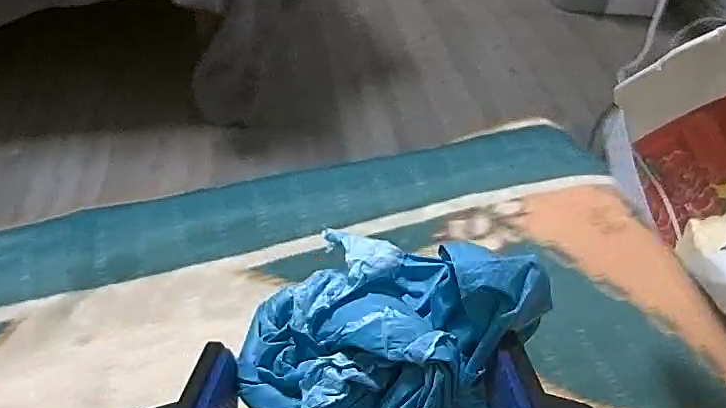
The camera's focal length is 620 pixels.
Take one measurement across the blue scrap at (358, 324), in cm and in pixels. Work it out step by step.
Real span ≈ 4.2 cm
Opposite edges: (278, 293), (483, 373)
Apparent span = √((483 - 278)² + (373 - 293)²) = 220 px
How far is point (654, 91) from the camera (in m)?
0.169
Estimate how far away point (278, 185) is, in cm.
29.1
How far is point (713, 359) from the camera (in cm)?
23.2
